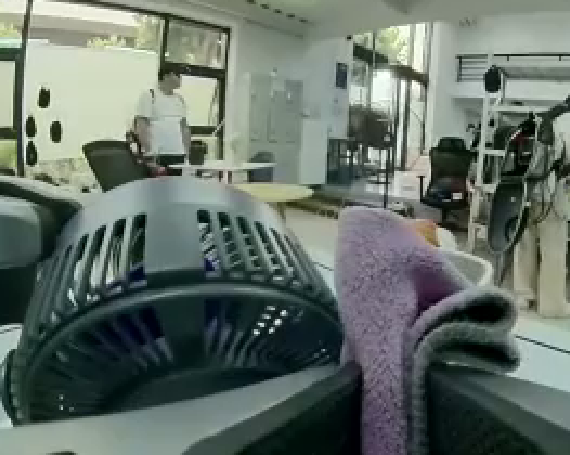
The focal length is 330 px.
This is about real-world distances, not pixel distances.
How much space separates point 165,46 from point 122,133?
1.26 meters

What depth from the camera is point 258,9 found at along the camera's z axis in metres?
4.29

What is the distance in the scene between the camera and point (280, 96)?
4.56 m

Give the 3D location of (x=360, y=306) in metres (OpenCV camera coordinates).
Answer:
(0.022, 0.025, 0.099)

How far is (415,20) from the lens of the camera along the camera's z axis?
3.43m

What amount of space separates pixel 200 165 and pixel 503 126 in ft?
9.39

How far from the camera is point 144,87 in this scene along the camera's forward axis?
4178 mm

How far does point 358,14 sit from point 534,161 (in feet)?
12.38

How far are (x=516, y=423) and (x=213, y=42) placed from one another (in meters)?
5.31

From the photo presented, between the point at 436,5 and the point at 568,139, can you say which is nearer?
the point at 568,139

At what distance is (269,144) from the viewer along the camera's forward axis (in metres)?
4.67

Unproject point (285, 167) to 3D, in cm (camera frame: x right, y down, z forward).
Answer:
(-1.9, -87.8, 490.8)

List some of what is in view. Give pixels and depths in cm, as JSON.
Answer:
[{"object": "cloth", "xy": [391, 404], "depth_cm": 8.5}]

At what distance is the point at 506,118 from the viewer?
254.1 cm

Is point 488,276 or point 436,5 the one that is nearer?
point 488,276

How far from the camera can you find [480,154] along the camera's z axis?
257.0cm

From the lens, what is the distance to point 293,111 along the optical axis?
4.76m

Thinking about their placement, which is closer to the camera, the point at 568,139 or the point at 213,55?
the point at 568,139
